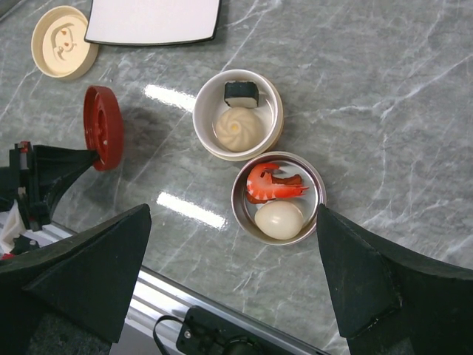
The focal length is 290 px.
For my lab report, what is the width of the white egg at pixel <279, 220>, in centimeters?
5.1 cm or so.

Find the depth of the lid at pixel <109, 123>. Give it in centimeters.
Estimated at 35.7 cm.

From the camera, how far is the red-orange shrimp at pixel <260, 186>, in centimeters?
The camera is 35.9 cm from the red-orange shrimp at pixel <260, 186>.

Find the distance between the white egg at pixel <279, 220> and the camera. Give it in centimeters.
Roughly 35.5 cm.

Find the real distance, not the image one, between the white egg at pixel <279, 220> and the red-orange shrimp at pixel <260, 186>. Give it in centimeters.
Around 4.7 cm.

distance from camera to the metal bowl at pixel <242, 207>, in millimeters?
Its depth is about 387 mm.

